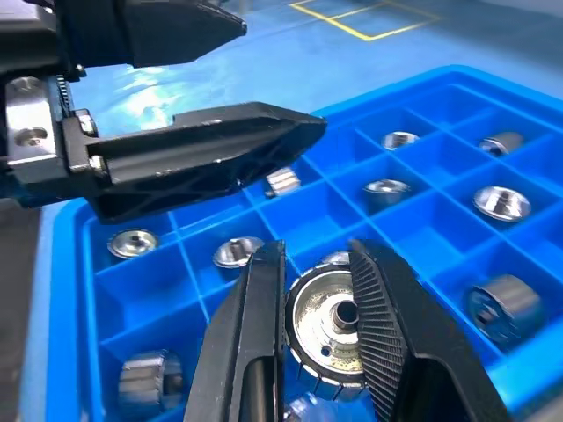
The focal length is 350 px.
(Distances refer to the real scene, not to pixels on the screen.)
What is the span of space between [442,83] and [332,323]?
278 millimetres

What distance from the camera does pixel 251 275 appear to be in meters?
0.079

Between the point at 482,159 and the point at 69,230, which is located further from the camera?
the point at 482,159

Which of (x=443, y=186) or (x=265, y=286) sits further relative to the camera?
(x=443, y=186)

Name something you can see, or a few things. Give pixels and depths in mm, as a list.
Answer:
- roller (328, 327): 91 mm

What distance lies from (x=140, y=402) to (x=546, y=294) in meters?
0.202

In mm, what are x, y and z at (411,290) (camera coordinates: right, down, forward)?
(29, 17, 73)

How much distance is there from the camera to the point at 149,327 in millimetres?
175

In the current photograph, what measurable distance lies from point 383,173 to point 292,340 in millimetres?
197

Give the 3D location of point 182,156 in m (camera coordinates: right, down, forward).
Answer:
(-0.027, -0.015, 0.099)

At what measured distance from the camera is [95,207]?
0.100m

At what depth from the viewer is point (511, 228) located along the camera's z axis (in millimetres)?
215

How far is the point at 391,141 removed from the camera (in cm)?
28.2

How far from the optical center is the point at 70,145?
3.61 inches

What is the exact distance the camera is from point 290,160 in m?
0.119

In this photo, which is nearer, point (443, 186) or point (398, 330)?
point (398, 330)

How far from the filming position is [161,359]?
16.4 centimetres

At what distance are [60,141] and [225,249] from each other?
136mm
